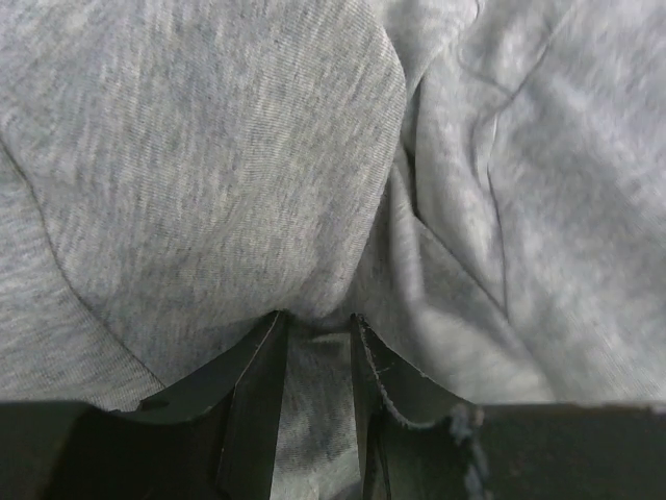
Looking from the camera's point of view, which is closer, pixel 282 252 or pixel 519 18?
pixel 282 252

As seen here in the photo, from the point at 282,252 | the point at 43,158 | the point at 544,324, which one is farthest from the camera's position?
the point at 544,324

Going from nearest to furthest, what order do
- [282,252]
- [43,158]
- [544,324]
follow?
[43,158], [282,252], [544,324]

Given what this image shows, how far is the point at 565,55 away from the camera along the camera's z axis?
0.478ft

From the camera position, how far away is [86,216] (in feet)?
0.299

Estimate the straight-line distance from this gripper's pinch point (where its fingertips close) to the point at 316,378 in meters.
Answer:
0.022

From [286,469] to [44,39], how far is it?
5.74 inches

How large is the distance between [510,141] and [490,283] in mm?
54

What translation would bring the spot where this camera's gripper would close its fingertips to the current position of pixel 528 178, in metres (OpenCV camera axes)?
(0.078, -0.052, 0.002)

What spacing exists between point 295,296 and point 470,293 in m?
0.066

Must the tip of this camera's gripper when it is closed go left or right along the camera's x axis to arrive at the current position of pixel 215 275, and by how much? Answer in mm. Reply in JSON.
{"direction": "left", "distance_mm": 25}

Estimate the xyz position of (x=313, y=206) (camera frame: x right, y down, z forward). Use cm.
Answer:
(-0.7, -1.3, 11.7)

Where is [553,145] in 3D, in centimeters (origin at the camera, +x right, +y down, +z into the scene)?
(7.8, -3.9, 14.7)

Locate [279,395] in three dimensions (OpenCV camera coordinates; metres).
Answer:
(-0.019, 0.044, 0.124)

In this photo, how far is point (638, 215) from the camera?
0.131m

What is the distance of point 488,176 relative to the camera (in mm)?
151

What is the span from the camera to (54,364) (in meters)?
0.102

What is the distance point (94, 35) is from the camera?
0.084 meters

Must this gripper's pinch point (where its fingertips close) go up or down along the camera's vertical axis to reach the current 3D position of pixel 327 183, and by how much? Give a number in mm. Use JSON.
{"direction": "up", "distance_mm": 44}

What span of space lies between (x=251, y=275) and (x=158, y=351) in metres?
0.034

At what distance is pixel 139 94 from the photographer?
0.087m

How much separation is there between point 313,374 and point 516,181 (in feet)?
0.342

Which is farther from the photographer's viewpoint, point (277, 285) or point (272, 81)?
point (277, 285)

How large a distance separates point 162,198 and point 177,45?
33 millimetres

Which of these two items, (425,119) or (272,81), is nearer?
(272,81)

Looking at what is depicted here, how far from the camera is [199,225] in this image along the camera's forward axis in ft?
0.331

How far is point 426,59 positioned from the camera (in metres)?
0.131
